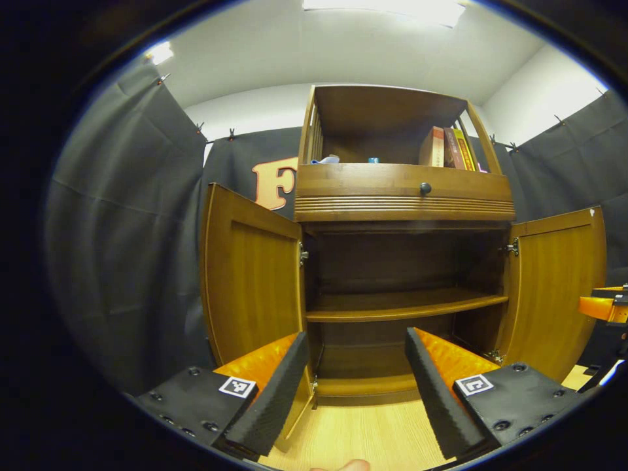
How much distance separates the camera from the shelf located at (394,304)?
about 19.0 inches

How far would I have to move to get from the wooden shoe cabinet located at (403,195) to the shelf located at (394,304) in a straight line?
about 12.4 inches

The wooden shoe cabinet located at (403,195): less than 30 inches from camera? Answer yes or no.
yes

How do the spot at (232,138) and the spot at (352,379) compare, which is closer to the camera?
the spot at (352,379)

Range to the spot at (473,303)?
about 14.0 inches

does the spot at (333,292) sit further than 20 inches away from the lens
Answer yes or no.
yes

